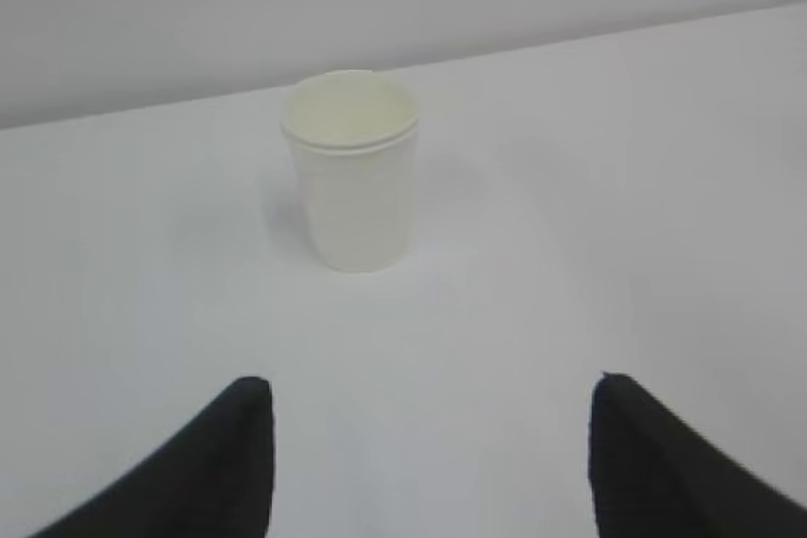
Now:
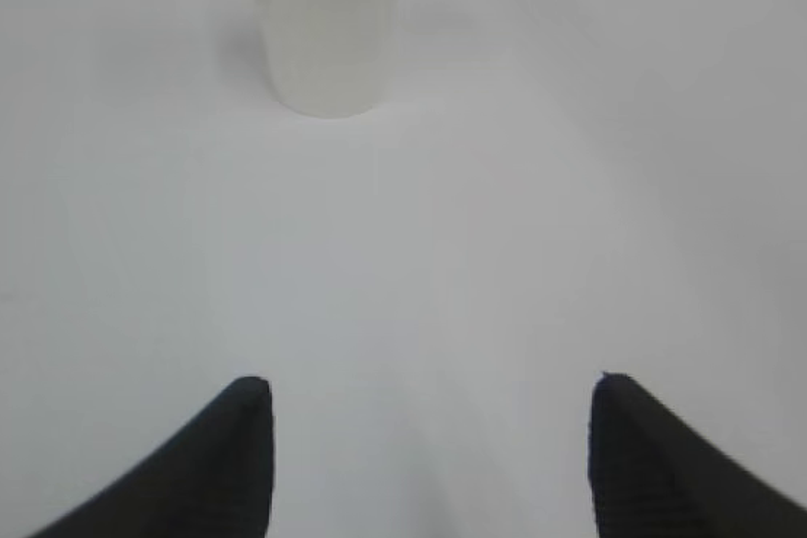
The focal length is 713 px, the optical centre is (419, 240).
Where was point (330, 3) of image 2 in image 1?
[360, 189]
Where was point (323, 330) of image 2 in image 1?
[365, 464]
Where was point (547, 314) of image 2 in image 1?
[552, 440]
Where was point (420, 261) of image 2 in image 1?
[444, 397]
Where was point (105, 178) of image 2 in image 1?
[181, 339]
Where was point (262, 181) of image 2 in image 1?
[309, 333]
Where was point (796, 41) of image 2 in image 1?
[762, 178]
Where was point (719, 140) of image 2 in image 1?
[695, 274]
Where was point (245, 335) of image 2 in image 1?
[301, 471]
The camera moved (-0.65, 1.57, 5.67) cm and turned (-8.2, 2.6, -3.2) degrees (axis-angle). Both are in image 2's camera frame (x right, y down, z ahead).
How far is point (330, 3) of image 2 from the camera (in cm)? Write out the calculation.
In image 1: (360, 189)
Lens distortion: small
With the camera's turn undone = (360, 189) rotated by (8.2, -2.6, 3.2) degrees = (332, 80)
Parallax in y = 80 - 3 = 77 px
Pixels from centre = 80 - 240 = -160 px
Depth = (focal length * move down - pixels from centre * move ahead) / parallax = (713 * 1.57 - (-160) * 5.67) / 77 = (1119.41 - (-907.2)) / 77 = 2026.61 / 77 = 26.3 cm
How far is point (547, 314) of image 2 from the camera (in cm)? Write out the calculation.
In image 1: (552, 440)
Lens distortion: small
With the camera's turn undone = (552, 440) rotated by (8.2, -2.6, 3.2) degrees = (507, 338)
Parallax in x = 507 - 547 = -40 px
Pixels from centre = 507 - 419 = 88 px
Depth = (focal length * move right - pixels from centre * move ahead) / parallax = (713 * (-0.65) - 88 * 5.67) / (-40) = (-463.45 - 498.96) / (-40) = -962.41 / (-40) = 24.1 cm
